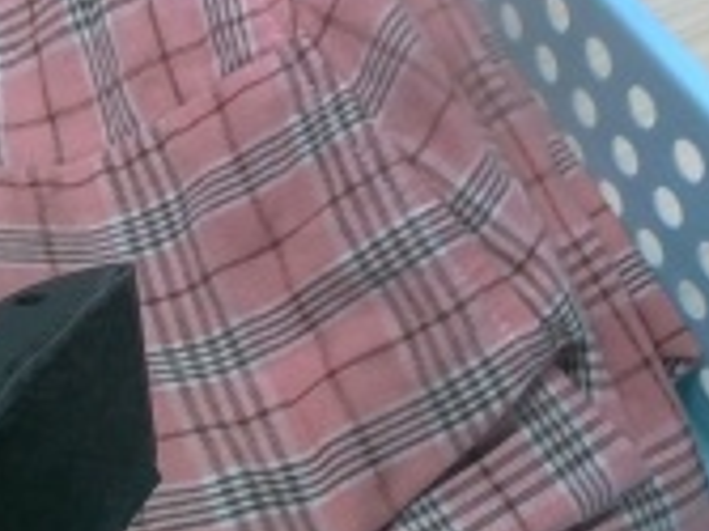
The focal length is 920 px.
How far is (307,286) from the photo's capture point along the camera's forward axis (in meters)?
0.190

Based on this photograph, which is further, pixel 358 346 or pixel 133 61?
pixel 133 61

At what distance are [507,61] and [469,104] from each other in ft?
0.110

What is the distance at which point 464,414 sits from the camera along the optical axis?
7.11 inches

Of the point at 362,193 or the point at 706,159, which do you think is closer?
the point at 706,159

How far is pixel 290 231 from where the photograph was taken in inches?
7.59

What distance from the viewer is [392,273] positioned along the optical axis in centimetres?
18.4

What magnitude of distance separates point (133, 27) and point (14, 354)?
145mm

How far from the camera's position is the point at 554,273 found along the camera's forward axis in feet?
0.603

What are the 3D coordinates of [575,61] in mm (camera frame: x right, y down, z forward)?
(48, -44, 193)

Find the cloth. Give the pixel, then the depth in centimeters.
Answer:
[91, 159], 21.0 centimeters

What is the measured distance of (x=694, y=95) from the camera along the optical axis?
162 millimetres

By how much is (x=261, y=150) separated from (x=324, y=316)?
37 mm

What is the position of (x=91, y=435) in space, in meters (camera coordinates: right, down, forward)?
(-0.023, 0.015, 0.087)

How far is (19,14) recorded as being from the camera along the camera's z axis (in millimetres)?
224

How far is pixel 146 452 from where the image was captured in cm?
9.8

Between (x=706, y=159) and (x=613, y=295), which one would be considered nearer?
(x=706, y=159)

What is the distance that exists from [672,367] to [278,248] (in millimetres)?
90
